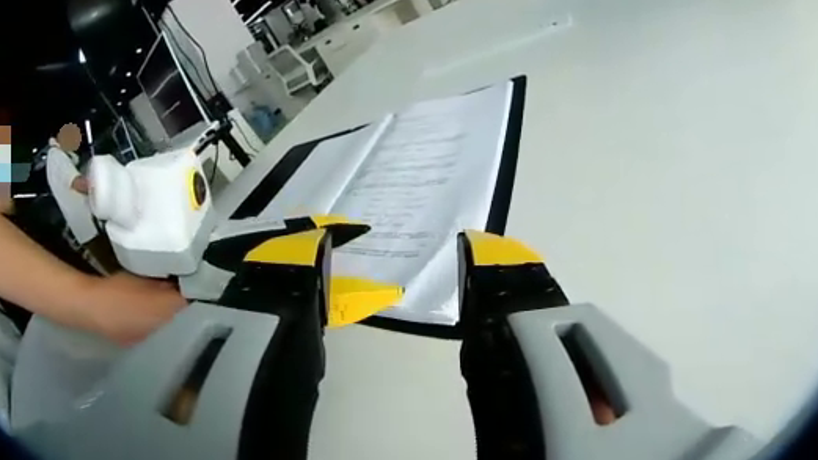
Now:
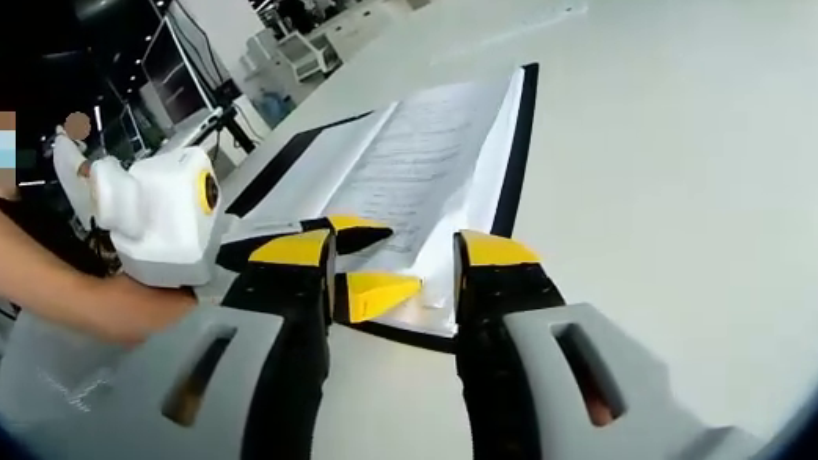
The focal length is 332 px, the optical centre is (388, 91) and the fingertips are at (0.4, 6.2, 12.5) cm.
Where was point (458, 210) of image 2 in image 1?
[455, 214]
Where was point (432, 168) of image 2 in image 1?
[428, 174]
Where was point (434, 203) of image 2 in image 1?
[430, 207]
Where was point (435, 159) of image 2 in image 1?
[431, 166]
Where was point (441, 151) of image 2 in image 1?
[437, 159]
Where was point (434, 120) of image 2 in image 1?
[428, 130]
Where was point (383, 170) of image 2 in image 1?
[381, 177]
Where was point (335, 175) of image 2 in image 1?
[335, 183]
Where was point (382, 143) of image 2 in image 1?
[379, 153]
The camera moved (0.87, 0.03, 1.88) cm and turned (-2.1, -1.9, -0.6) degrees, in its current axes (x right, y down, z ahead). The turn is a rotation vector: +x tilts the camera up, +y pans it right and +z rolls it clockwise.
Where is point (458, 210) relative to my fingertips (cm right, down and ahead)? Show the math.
Same point in image 1: (455, 214)
Lens distortion: too large to triangulate
Depth ≈ 22.2 cm
Right of the camera ≈ 5.0 cm
Down from the camera ≈ 8.4 cm
Offset = (right, down, depth) - fingertips = (5.0, 8.4, 22.2) - (0.4, 6.2, 12.5) = (4.6, 2.2, 9.7) cm
Between the fingers? no
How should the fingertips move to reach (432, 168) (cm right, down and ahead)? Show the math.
Same point in image 1: (428, 174)
Lens distortion: small
With the camera's turn undone = (428, 174) rotated by (2.1, 1.9, 0.6) degrees = (438, 162)
Shift in x = 438 - 432 = 6 px, too small to triangulate
Depth ≈ 28.8 cm
Right of the camera = (x - centre x) · depth / focal length = (432 - 388) · 28.8 / 332 = 3.8 cm
Down from the camera = (y - centre y) · depth / focal length = (168 - 91) · 28.8 / 332 = 6.7 cm
Offset = (right, down, depth) - fingertips = (3.8, 6.7, 28.8) - (0.4, 6.2, 12.5) = (3.4, 0.5, 16.3) cm
Between the fingers? no
